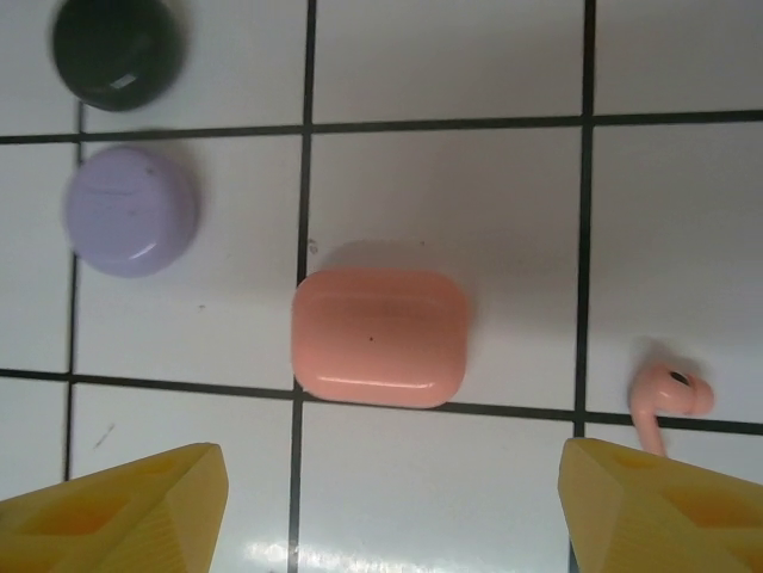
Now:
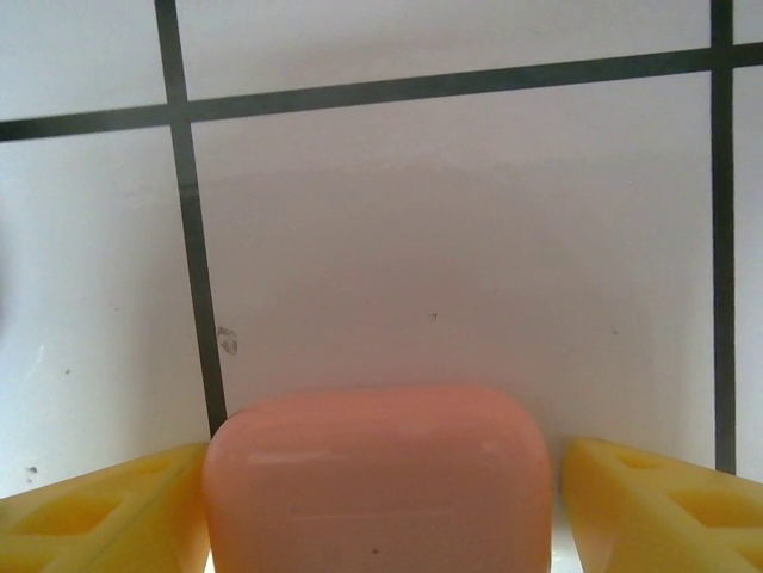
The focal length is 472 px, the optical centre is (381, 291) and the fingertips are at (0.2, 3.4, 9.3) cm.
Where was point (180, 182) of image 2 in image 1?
[302, 163]
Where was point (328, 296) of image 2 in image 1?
[368, 227]
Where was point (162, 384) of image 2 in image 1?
[276, 266]
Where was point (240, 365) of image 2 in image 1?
[317, 259]
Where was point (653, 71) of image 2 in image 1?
[551, 124]
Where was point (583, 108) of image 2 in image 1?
[513, 141]
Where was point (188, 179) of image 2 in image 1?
[306, 162]
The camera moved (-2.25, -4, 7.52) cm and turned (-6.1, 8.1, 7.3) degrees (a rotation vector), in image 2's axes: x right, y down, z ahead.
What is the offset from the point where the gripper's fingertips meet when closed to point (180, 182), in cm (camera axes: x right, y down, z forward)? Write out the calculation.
In image 1: (302, 163)
Lens distortion: small
Corrected for the turn = (302, 163) rotated by (6.1, -8.1, -7.3) degrees = (207, 118)
Disparity in y = 118 - 182 = -64 px
Pixels from centre = 118 - 291 = -173 px
Depth = (focal length × move down - pixels from centre × move ahead) / disparity = (472 × (-4) - (-173) × 7.52) / (-64) = (-1888 - (-1300.96)) / (-64) = -587.04 / (-64) = 9.2 cm
Right of the camera = (x - centre x) × depth / focal length = (180 - 381) × 9.2 / 472 = -3.9 cm
Down from the camera = (y - centre y) × depth / focal length = (182 - 291) × 9.2 / 472 = -2.1 cm
Offset = (right, down, depth) - fingertips = (-3.9, -2.1, 9.2) - (0.2, 3.4, 9.3) = (-4.1, -5.5, -0.1) cm
Between the fingers? no
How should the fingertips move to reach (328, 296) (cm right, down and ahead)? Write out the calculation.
In image 1: (368, 227)
Lens distortion: small
Corrected for the turn = (368, 227) rotated by (6.1, -8.1, -7.3) degrees = (288, 180)
Disparity in y = 180 - 296 = -116 px
Pixels from centre = 180 - 291 = -111 px
Depth = (focal length × move down - pixels from centre × move ahead) / disparity = (472 × (-4) - (-111) × 7.52) / (-116) = (-1888 - (-834.72)) / (-116) = -1053.28 / (-116) = 9.1 cm
Right of the camera = (x - centre x) × depth / focal length = (328 - 381) × 9.1 / 472 = -1.0 cm
Down from the camera = (y - centre y) × depth / focal length = (296 - 291) × 9.1 / 472 = 0.1 cm
Offset = (right, down, depth) - fingertips = (-1.0, 0.1, 9.1) - (0.2, 3.4, 9.3) = (-1.2, -3.3, -0.2) cm
Between the fingers? no
